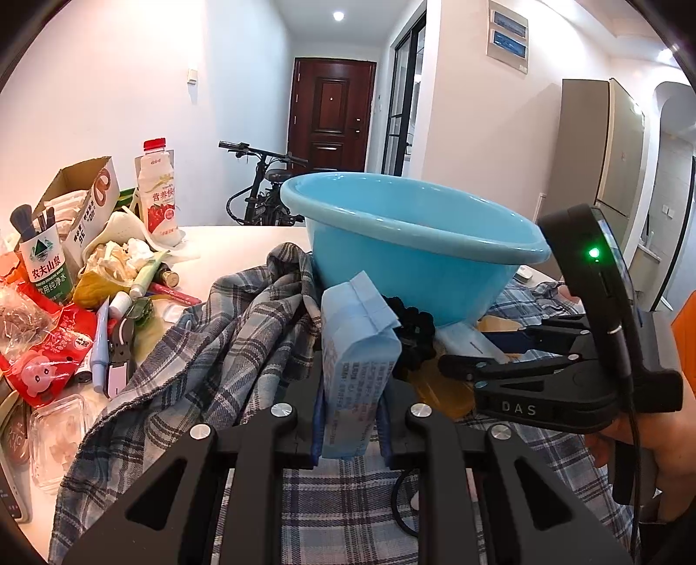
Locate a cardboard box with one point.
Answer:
(92, 198)

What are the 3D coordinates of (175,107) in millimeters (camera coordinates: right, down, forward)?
(-763, -822, 799)

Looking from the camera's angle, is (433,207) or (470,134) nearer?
(433,207)

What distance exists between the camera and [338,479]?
0.135m

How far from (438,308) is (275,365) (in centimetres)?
13.5

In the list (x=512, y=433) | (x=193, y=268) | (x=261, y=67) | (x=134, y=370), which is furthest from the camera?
(x=261, y=67)

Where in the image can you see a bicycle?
[261,196]

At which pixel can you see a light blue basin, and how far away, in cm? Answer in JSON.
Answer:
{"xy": [413, 235], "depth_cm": 15.4}

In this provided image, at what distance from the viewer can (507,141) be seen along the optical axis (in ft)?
4.056

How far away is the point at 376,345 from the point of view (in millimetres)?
79

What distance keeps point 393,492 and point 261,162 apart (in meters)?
1.372

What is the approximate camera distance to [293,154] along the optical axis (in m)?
3.542

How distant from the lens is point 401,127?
6.904 ft

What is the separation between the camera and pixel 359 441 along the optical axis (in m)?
0.105

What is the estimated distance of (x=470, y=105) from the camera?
1140mm

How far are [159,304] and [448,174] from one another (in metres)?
1.559

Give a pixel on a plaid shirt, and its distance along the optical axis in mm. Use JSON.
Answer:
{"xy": [209, 357], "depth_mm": 173}

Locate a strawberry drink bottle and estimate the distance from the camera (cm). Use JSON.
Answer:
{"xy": [158, 196], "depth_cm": 32.5}

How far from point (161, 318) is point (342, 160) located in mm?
3934

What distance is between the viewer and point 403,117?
203.6 centimetres

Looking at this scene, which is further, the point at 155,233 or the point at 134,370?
the point at 155,233

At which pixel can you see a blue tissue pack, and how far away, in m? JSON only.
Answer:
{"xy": [357, 374], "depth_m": 0.082}

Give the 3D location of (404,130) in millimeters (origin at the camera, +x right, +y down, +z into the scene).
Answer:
(534, -1468, 2091)
